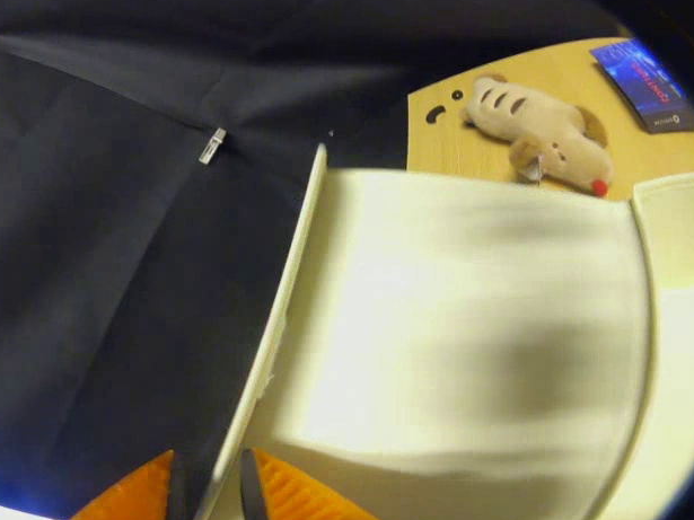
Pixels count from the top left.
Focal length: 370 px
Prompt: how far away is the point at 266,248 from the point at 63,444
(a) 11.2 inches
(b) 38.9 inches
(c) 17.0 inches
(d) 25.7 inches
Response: d

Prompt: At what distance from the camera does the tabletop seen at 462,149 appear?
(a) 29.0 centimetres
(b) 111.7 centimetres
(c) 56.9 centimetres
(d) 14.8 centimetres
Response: c

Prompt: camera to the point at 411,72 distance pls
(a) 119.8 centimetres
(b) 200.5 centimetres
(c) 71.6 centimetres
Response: c

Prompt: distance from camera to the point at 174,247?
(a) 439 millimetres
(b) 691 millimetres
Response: b

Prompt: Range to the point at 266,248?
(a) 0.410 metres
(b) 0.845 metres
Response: b

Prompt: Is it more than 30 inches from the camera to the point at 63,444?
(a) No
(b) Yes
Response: a

